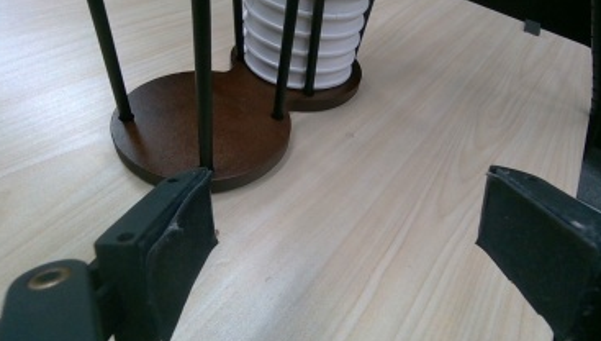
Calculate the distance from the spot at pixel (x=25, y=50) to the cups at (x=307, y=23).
I'd say 212 millimetres.

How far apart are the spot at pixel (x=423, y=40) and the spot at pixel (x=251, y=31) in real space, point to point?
Estimated: 222 millimetres.

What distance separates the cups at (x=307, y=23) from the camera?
Roughly 223 millimetres from the viewpoint.

